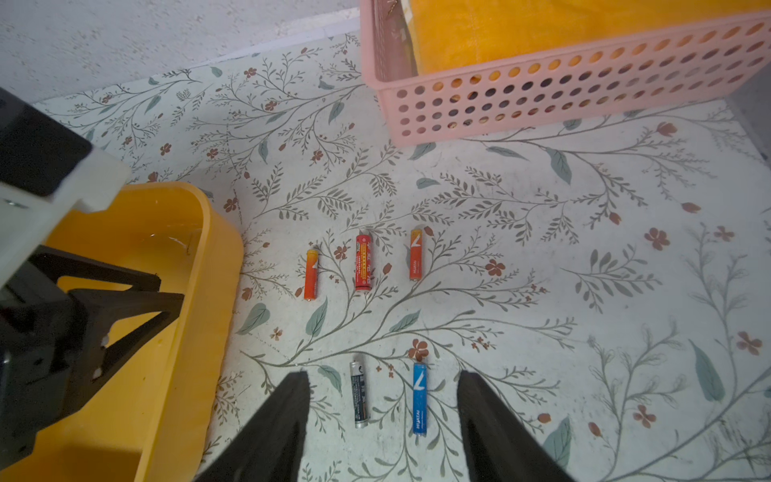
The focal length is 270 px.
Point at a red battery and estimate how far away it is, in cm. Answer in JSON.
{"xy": [364, 262], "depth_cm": 23.9}
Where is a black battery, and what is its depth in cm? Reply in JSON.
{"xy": [358, 394], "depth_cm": 20.7}
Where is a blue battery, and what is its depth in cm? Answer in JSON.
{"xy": [418, 398], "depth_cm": 20.1}
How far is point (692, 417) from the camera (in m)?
0.177
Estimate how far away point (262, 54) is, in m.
0.389
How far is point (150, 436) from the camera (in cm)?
17.1
